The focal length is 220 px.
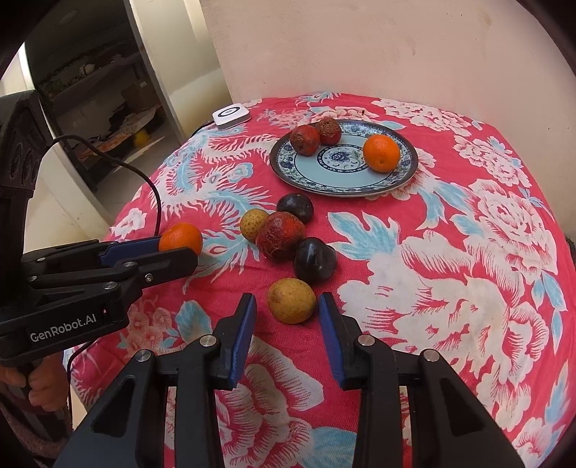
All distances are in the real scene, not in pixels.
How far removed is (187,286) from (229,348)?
0.095 m

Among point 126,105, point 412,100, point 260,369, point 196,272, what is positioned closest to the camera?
point 260,369

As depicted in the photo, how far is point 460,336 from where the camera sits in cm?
9.4

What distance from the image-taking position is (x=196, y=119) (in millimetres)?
1302

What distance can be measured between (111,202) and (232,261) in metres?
2.063

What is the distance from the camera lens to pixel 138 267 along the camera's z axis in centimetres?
10.0

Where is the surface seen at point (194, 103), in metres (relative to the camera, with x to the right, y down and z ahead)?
(-0.660, -0.971, 1.226)

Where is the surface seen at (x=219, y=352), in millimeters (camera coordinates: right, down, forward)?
(-26, 41, 73)

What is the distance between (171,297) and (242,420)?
0.102 m

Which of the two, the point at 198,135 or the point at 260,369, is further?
the point at 198,135

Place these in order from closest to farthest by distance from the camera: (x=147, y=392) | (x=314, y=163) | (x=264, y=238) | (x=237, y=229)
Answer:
(x=147, y=392) → (x=264, y=238) → (x=237, y=229) → (x=314, y=163)

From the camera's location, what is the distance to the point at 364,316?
0.118 meters

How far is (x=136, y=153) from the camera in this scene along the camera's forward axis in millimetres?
2024

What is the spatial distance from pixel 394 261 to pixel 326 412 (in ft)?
0.333

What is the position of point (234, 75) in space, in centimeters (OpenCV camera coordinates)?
(-11.1, -34.6, 35.3)

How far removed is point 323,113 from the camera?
29.1cm

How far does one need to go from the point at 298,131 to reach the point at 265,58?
0.872ft

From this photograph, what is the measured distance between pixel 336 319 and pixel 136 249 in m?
0.139

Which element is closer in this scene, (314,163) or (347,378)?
(347,378)

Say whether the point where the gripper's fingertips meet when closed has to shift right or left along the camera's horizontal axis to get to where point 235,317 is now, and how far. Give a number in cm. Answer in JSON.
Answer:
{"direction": "left", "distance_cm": 2.5}

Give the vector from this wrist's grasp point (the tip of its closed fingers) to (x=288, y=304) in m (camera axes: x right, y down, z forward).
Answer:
(-0.001, -0.005, -0.017)

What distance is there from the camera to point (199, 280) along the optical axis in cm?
15.5

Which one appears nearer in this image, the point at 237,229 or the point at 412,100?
the point at 237,229

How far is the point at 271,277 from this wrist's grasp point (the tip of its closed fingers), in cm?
2.4

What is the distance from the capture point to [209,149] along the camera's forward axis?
0.904ft

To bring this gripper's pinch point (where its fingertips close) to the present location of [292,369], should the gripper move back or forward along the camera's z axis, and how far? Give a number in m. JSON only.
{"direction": "back", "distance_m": 0.022}

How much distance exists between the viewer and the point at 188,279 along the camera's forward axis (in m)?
0.157
